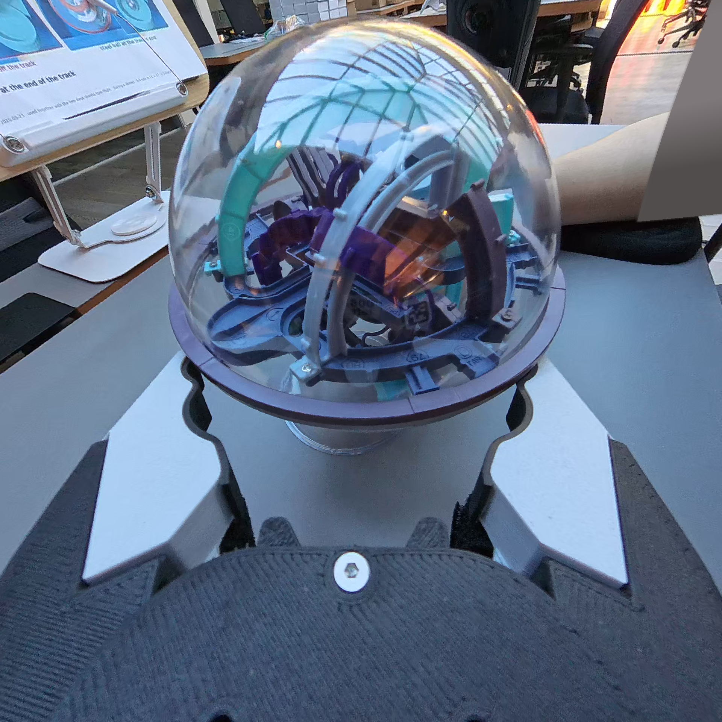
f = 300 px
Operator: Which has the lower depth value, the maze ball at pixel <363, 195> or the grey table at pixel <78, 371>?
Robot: That would be the maze ball.
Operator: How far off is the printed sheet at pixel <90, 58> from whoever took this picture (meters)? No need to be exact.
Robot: It's 0.30 m away.
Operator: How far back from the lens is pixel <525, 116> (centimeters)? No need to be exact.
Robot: It's about 10 cm away.
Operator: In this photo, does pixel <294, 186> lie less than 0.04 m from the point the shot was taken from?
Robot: Nope.
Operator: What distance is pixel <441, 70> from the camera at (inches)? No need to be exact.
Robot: The camera is 4 in from pixel <441, 70>.
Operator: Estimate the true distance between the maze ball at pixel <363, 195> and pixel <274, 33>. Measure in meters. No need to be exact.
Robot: 3.15 m or so.
